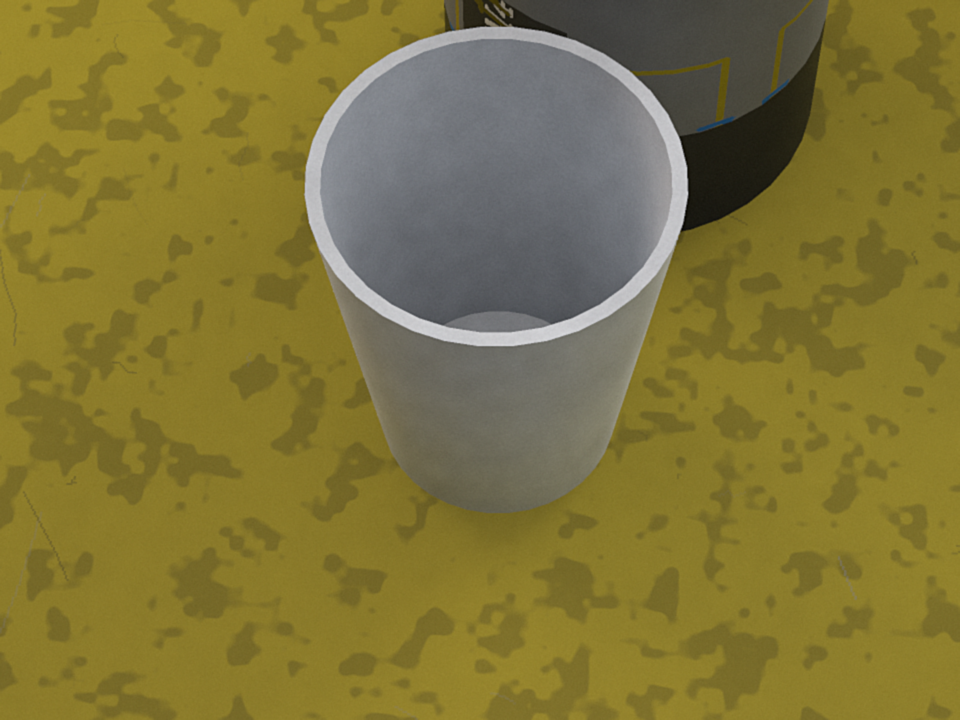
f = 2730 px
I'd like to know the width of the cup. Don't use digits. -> Seventy-one millimetres.
